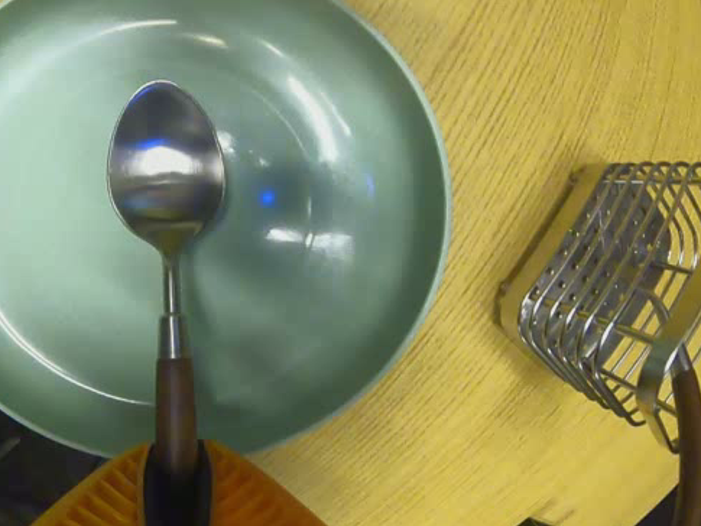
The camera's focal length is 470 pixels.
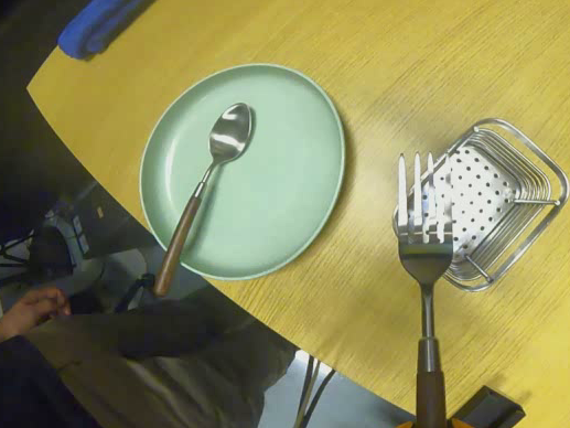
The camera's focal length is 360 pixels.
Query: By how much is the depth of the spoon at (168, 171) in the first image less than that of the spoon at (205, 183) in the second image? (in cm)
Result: 18.4 cm
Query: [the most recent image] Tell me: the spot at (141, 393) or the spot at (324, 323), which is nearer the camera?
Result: the spot at (324, 323)
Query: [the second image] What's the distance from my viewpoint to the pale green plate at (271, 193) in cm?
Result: roughly 32.6 cm
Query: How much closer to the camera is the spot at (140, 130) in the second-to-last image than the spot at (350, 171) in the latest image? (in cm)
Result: 16.4 cm
